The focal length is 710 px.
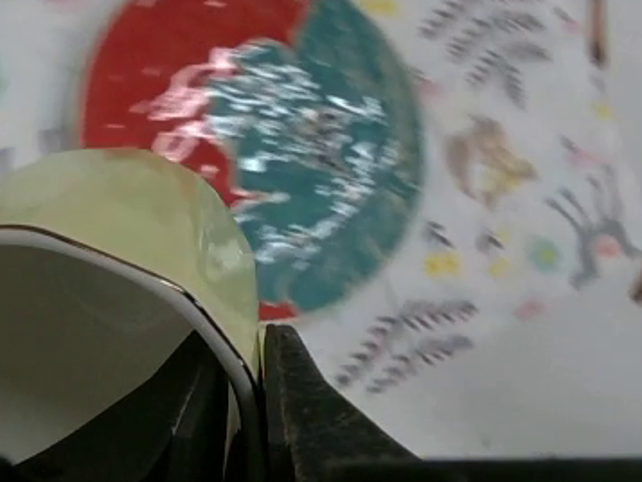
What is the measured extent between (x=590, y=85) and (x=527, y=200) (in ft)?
0.36

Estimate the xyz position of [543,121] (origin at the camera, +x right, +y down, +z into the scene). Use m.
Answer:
(0.157, -0.085, 0.513)

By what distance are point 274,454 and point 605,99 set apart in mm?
523

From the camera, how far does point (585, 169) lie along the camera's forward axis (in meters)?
0.52

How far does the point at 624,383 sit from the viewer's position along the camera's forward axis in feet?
1.70

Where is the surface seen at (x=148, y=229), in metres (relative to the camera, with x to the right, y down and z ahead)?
(-0.030, -0.002, 0.120)

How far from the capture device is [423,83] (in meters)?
0.47

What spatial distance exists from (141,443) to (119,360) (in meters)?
0.09

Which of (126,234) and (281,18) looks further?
(281,18)

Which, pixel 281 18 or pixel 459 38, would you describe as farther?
pixel 459 38

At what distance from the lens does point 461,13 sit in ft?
1.62

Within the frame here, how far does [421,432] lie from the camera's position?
1.473ft

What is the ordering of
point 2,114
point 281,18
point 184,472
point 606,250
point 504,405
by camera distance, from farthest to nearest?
point 606,250 > point 504,405 > point 281,18 > point 2,114 > point 184,472

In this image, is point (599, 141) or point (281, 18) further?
point (599, 141)

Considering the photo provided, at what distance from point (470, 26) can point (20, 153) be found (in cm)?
31.0

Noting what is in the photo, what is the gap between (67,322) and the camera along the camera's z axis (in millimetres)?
157

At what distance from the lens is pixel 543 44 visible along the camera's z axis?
1.709 feet

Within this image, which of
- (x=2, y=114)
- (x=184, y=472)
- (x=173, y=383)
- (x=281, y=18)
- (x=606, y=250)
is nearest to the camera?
(x=184, y=472)

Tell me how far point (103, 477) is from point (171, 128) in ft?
1.12

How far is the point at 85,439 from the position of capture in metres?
0.08

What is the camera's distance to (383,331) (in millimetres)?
443

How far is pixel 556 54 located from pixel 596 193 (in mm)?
105

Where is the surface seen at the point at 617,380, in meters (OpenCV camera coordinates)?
(0.212, 0.100, 0.516)
